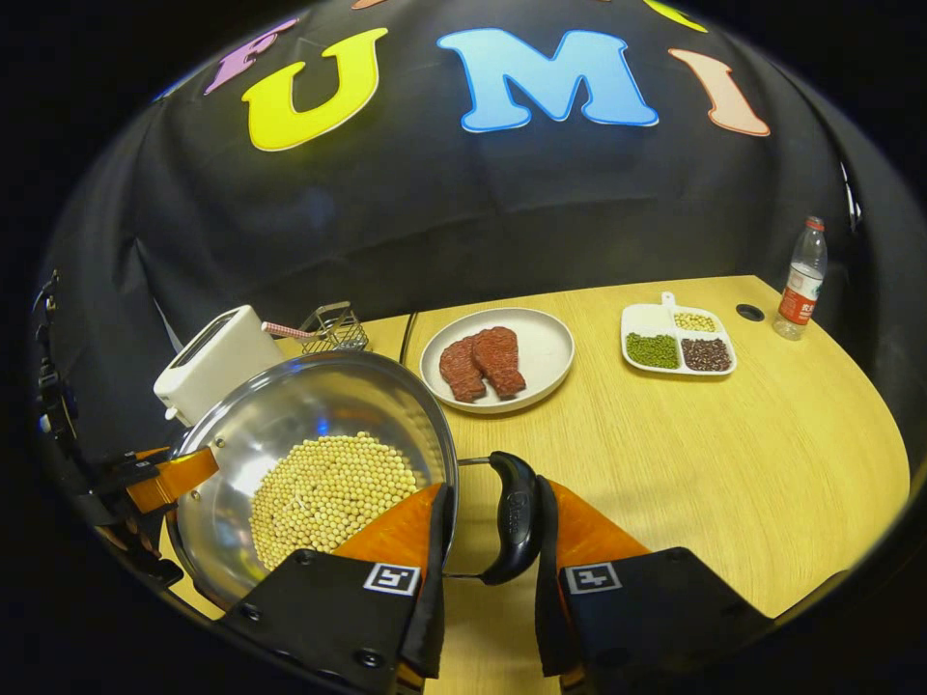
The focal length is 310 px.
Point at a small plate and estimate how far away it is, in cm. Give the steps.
Pixel: (546, 339)
Edges: (420, 361), (571, 361)
Size in the image = 571 − 420 = 151 px
Real size ≈ 20.7 cm
Depth = focal length × real size / size in the image = 310 × 20.7 / 151 = 42.5 cm
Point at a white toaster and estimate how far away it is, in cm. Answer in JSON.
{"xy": [232, 350], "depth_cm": 33.7}
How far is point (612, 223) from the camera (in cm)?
49.5
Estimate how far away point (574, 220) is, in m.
0.499
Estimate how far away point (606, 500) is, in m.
0.244
